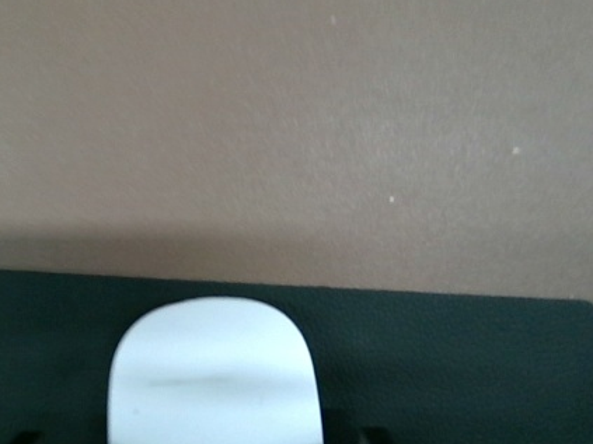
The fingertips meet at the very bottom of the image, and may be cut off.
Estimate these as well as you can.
tool-frame planar end effector move to the mouse: right: 3 millimetres, up: 7 millimetres
the mouse camera range: 154 millimetres
